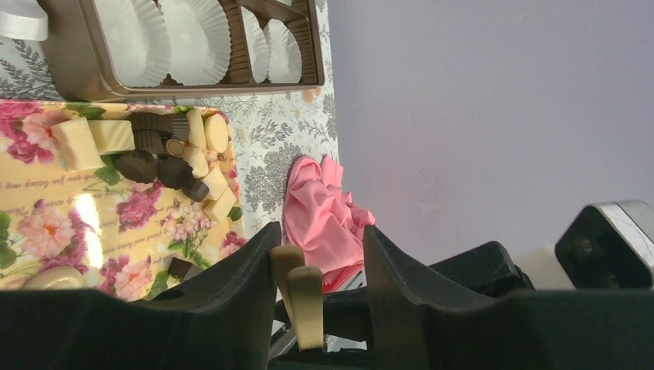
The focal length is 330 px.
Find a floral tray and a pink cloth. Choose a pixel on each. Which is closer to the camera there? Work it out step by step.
Floral tray: at (87, 220), depth ≈ 24.2 cm
Pink cloth: at (325, 221), depth ≈ 48.6 cm
Compare the depths: 24.2 < 48.6
Closer to the camera: floral tray
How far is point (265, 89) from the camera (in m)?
0.356
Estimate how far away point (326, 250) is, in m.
0.479
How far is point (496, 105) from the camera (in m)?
0.601
